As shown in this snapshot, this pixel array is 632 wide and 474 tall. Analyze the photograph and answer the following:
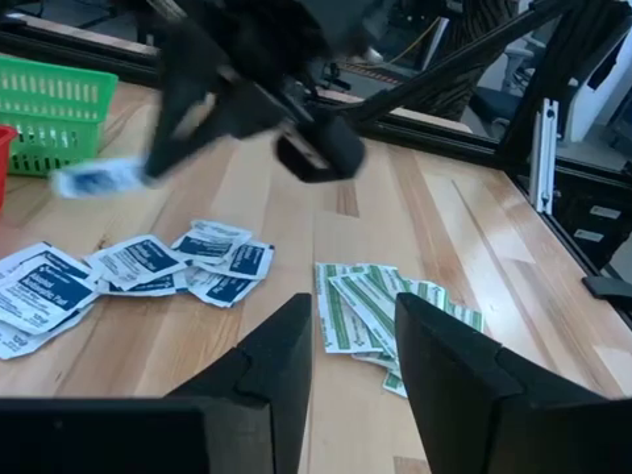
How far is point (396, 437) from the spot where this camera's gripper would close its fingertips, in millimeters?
142

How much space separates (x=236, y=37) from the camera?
21.9 cm

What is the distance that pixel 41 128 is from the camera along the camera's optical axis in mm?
306

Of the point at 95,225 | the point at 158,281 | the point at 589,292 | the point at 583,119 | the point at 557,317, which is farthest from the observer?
the point at 583,119

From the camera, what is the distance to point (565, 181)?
59.8 centimetres

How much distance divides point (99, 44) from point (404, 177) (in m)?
0.451

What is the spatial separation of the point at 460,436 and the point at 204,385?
0.140ft

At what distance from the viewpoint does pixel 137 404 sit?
0.035 metres

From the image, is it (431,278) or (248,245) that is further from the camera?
(431,278)

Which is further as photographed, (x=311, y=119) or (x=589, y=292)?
(x=589, y=292)

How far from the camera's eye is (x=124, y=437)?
0.035 m

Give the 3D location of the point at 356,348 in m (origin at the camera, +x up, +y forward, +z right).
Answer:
(-0.067, 0.256, 0.024)

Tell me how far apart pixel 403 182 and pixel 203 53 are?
0.315 metres

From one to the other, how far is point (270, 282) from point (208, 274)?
42 millimetres

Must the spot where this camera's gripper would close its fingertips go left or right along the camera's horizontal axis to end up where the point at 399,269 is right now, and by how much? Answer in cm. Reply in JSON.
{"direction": "right", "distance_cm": 5.7}

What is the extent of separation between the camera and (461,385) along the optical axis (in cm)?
6.9

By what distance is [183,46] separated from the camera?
0.700ft

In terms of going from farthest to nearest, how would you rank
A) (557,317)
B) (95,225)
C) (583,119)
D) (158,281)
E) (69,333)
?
(583,119), (557,317), (95,225), (158,281), (69,333)

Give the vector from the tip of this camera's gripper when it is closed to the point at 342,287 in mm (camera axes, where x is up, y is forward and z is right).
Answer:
(-16, 192, 9)

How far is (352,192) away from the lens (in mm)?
436

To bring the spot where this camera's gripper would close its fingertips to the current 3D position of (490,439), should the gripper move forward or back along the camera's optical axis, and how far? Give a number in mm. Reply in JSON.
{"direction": "back", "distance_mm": 49}

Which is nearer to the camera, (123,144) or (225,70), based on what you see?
(225,70)

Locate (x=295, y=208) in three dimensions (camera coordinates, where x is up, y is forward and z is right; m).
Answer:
(0.025, 0.385, -0.018)

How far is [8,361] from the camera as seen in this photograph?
0.204m

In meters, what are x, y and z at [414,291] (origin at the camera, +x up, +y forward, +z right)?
(-0.041, 0.319, 0.073)

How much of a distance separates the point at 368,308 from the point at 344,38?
0.165 metres

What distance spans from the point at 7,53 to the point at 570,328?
684mm
